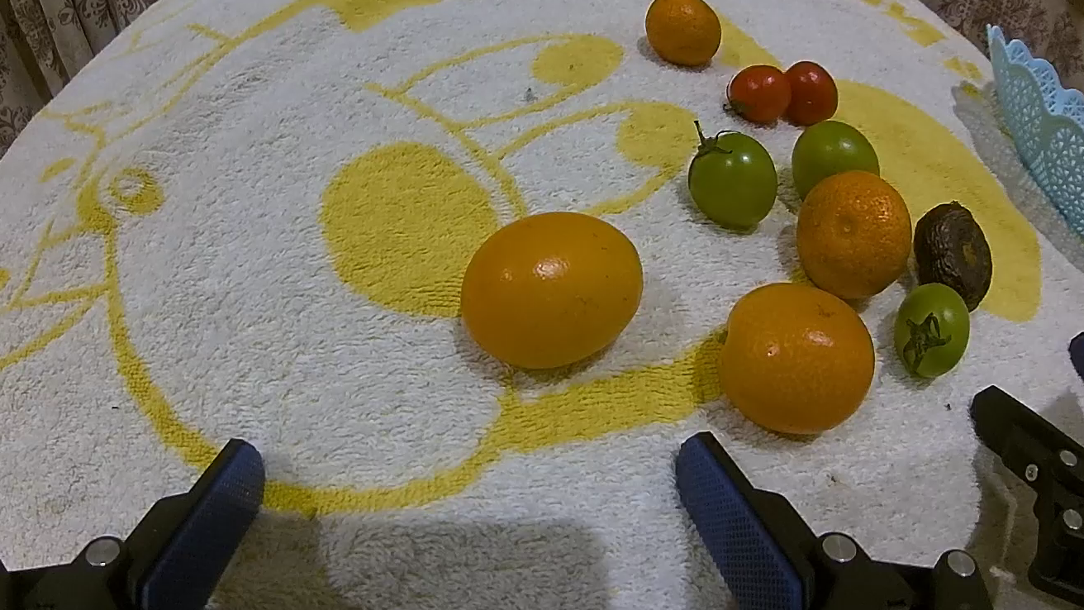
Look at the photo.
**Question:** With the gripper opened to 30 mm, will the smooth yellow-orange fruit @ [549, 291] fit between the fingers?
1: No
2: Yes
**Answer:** 1

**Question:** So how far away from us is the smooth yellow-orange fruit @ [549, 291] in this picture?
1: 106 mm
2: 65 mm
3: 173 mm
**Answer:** 1

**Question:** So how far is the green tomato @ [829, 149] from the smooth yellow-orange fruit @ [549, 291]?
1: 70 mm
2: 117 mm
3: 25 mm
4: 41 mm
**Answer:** 2

